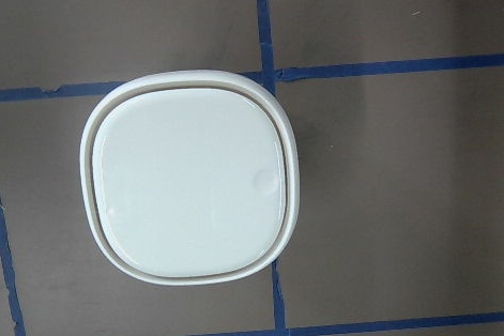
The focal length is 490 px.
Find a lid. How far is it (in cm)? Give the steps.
Location: (188, 156)
Edge pixels: (82, 187), (296, 168)
Size in the image = sqrt((296 - 82)^2 + (187 - 168)^2) = 215 px
Actual size ≈ 13.0 cm
Distance = focal length * actual size / size in the image = 490 * 13.0 / 215 = 29.6 cm
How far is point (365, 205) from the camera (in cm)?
44.8
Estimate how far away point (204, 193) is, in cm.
29.9
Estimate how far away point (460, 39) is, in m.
0.415
